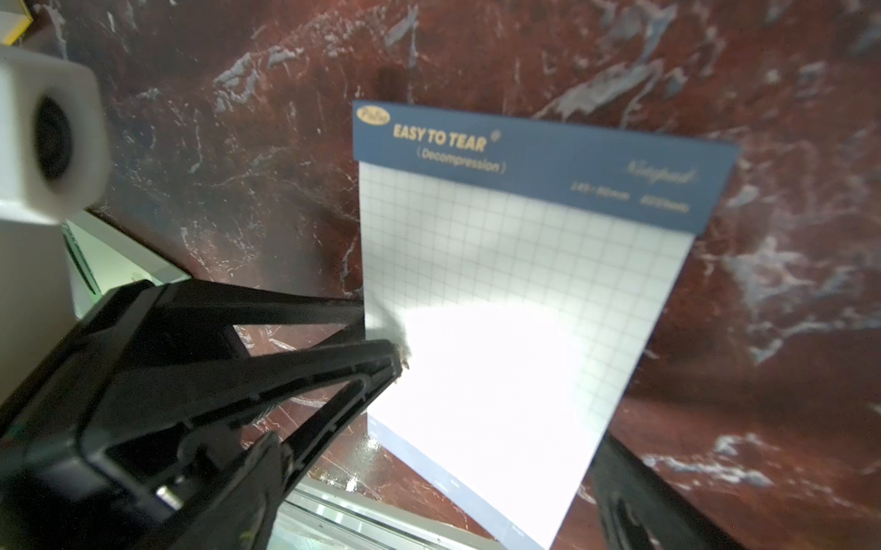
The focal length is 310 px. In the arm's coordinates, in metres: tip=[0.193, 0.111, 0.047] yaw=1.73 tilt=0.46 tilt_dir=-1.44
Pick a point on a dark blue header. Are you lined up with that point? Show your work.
Dark blue header: at (503, 157)
Spot straight below the gripper: (461, 395)
Offset right in the picture ≈ 0.008 m
Offset up in the picture ≈ 0.078 m
Picture right, in the arm's axes = (cos(yaw), sin(yaw)) = (cos(1.73), sin(1.73)) = (-0.159, 0.987)
Picture up, in the arm's axes = (-sin(yaw), cos(yaw)) = (-0.987, -0.159)
Move = offset right · picture right + offset up · picture up = 0.008 · (-0.159, 0.987) + 0.078 · (-0.987, -0.159) = (-0.078, -0.005) m
New position = tip + move = (0.193, 0.111) + (-0.078, -0.005) = (0.115, 0.106) m
Length of the move = √((-0.078)² + (-0.005)²) = 0.078 m
Lined up (within 0.02 m)? 0.078 ≥ 0.02, so no
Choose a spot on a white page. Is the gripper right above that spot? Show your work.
White page: at (518, 291)
Spot straight below the gripper: (461, 395)
Offset right in the picture ≈ 0.016 m
Offset up in the picture ≈ 0.044 m
Picture right, in the arm's axes = (cos(yaw), sin(yaw)) = (cos(1.73), sin(1.73)) = (-0.159, 0.987)
Picture up, in the arm's axes = (-sin(yaw), cos(yaw)) = (-0.987, -0.159)
Move = offset right · picture right + offset up · picture up = 0.016 · (-0.159, 0.987) + 0.044 · (-0.987, -0.159) = (-0.046, 0.009) m
New position = tip + move = (0.193, 0.111) + (-0.046, 0.009) = (0.147, 0.120) m
Length of the move = √((-0.046)² + 0.009²) = 0.047 m
Lined up (within 0.02 m)? 0.047 ≥ 0.02, so no
